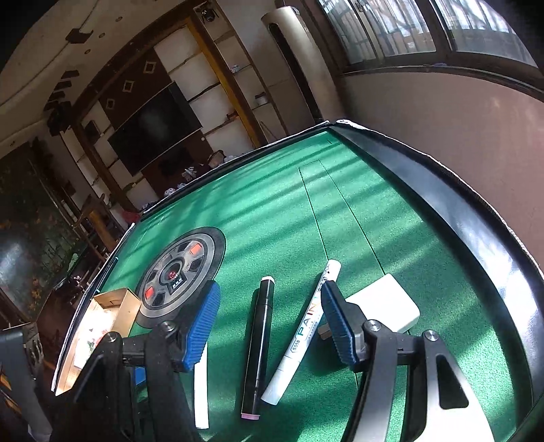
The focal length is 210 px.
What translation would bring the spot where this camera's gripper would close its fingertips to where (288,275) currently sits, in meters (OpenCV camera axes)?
(0.019, 0.015, 0.099)

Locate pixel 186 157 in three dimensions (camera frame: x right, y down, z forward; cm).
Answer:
(-106.7, -90.7, 237.5)

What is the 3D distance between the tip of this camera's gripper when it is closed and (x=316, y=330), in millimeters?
73

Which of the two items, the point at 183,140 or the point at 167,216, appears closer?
the point at 167,216

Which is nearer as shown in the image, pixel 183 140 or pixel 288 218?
pixel 288 218

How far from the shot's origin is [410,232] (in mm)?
190

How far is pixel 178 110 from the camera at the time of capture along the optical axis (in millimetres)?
1924

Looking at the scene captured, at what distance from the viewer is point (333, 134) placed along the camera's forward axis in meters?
0.52

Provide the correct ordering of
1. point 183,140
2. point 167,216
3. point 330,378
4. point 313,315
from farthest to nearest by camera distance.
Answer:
point 183,140, point 167,216, point 313,315, point 330,378

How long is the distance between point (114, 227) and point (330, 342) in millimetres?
1872

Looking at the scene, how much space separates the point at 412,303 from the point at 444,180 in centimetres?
19.7

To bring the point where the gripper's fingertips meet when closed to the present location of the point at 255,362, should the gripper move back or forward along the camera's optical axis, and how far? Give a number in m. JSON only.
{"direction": "forward", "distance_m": 0.023}

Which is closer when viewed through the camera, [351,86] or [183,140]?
[351,86]

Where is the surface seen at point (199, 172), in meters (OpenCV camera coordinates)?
(-0.862, -0.683, 2.371)

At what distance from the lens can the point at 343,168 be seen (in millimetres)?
355

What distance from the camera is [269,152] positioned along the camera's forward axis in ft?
2.02

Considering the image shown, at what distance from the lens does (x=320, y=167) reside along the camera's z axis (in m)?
0.39

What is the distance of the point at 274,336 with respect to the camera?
17.8cm

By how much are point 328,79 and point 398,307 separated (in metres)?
2.10

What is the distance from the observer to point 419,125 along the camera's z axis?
34.09 inches

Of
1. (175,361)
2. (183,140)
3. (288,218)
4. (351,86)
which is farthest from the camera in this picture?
(183,140)

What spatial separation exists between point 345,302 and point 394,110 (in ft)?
4.86

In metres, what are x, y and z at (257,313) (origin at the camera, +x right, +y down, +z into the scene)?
(-0.013, 0.081, 0.189)

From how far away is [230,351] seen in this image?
182 millimetres

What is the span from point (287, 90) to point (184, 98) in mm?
1133

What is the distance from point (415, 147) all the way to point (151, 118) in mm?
2635

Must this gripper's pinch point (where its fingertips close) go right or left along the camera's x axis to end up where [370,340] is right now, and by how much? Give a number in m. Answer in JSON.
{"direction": "right", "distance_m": 0.039}
